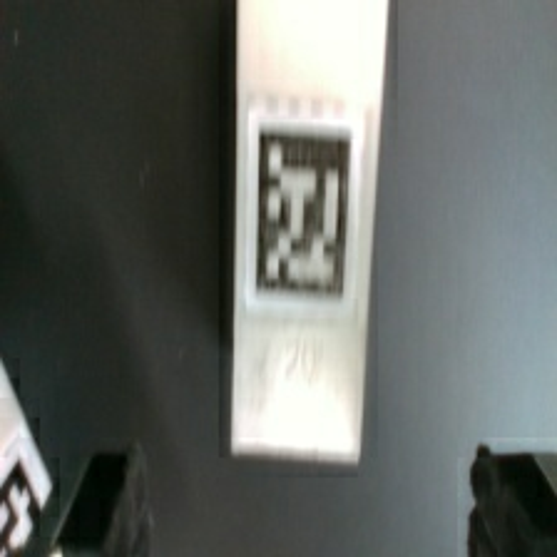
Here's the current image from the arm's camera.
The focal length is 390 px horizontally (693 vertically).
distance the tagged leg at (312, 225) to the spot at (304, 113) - 1.3 centimetres.
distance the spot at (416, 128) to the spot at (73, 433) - 11.5 centimetres.
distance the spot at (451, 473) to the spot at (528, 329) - 3.5 centimetres.
